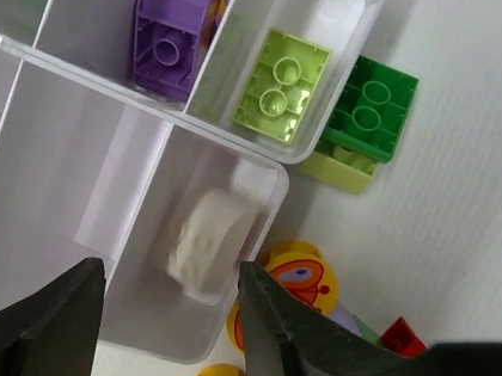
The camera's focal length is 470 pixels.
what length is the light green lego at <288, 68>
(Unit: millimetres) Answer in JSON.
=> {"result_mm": 47}
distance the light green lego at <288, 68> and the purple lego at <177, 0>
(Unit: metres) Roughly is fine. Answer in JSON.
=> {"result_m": 0.06}
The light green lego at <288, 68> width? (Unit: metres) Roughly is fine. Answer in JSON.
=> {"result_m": 0.03}
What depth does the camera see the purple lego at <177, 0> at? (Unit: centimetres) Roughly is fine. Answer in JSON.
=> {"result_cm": 20}
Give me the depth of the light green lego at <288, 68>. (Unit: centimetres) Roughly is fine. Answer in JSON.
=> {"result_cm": 23}
